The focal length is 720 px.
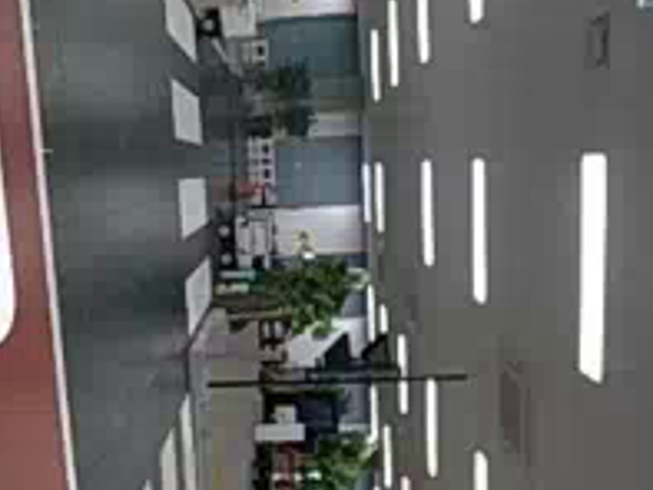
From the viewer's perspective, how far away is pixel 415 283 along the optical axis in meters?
10.14

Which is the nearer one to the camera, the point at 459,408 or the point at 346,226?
the point at 459,408

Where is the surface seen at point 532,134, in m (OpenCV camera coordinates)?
(1.410, -0.770, 5.273)

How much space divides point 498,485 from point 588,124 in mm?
3458

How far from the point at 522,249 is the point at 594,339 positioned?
1.44m

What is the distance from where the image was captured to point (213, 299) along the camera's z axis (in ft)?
28.82

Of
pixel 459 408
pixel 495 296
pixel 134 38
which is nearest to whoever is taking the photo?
pixel 134 38

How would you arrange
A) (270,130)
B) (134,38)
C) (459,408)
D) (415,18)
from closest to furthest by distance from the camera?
(134,38)
(459,408)
(415,18)
(270,130)

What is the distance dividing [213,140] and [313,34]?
3859mm

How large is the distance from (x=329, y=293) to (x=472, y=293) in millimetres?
3037

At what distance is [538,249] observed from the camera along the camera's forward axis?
5.19 metres

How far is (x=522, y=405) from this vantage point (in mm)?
5636

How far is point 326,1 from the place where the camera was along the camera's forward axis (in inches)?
501.51

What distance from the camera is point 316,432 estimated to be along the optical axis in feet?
46.29

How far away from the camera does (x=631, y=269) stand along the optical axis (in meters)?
3.78

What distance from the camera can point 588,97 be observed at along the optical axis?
4247 millimetres

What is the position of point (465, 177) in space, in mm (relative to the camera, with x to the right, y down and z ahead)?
(1325, -655, 7267)

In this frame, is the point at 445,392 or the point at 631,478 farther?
the point at 445,392

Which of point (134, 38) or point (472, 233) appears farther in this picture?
point (472, 233)

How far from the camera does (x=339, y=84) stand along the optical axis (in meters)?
12.88

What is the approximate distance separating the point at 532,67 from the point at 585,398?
2251 millimetres

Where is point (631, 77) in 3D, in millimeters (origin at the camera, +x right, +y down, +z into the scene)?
(1459, -807, 3725)

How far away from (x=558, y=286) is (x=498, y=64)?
2045mm
